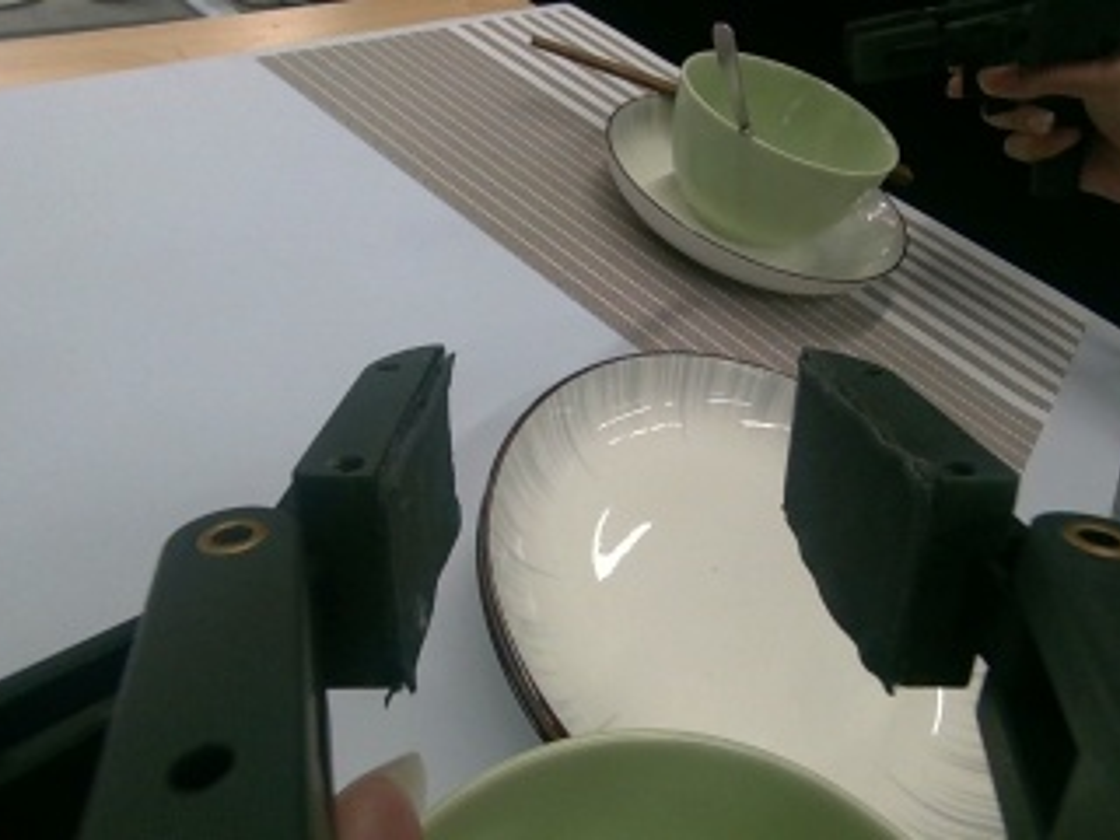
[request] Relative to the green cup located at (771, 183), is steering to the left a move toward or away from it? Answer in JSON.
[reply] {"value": "away from"}
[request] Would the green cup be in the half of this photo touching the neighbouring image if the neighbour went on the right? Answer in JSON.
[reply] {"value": "yes"}
